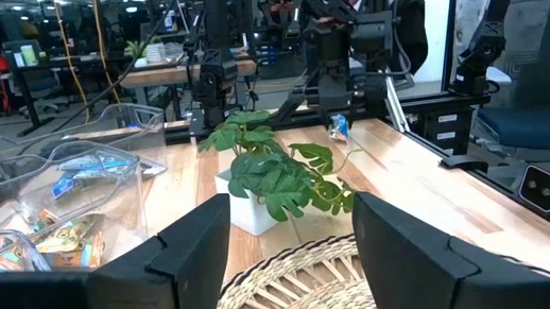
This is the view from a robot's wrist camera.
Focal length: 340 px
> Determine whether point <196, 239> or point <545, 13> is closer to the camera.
point <196, 239>
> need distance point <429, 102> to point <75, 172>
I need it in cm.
roughly 72.4 centimetres
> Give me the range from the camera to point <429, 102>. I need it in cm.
roughly 79.0 centimetres
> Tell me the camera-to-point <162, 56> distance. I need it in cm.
roughly 200.8 centimetres
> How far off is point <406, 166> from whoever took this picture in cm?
roughly 55.2 centimetres
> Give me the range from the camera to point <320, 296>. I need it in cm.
roughly 30.1 centimetres
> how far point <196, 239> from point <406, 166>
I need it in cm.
roughly 52.9 centimetres
